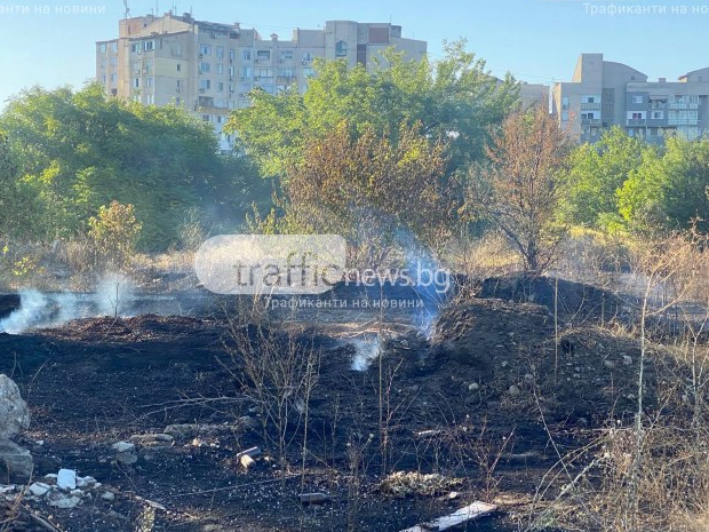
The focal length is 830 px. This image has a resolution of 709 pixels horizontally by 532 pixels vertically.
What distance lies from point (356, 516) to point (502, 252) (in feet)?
48.1

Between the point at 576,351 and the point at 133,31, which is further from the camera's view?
the point at 133,31

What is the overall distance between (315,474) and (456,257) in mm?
10242

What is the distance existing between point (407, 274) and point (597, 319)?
3961 millimetres

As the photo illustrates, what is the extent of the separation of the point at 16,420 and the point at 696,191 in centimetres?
2154

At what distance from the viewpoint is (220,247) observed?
732 inches

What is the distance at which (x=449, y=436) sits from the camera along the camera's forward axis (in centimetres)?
681

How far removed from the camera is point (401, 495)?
18.2ft

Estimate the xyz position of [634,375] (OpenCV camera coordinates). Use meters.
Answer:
(2.78, 1.10, 8.39)

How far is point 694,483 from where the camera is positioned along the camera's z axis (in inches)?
203

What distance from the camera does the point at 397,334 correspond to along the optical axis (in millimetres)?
11055

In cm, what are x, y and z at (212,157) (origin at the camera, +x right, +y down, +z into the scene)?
(-587, -448, 3408)

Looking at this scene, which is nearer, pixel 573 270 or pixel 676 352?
pixel 676 352

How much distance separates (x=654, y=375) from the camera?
836 cm

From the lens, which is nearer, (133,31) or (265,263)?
(265,263)

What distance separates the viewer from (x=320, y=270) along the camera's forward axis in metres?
14.9

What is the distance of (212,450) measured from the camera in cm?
649

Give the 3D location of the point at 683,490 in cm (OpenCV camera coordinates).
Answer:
(214, 146, 549)

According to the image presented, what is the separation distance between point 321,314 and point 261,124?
17.5 m

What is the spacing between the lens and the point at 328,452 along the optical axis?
6.63 meters

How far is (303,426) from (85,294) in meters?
9.65

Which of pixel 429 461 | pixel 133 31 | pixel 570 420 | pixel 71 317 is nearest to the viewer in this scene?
pixel 429 461

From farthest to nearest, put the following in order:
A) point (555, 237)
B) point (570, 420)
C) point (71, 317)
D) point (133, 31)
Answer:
point (133, 31) > point (555, 237) > point (71, 317) > point (570, 420)
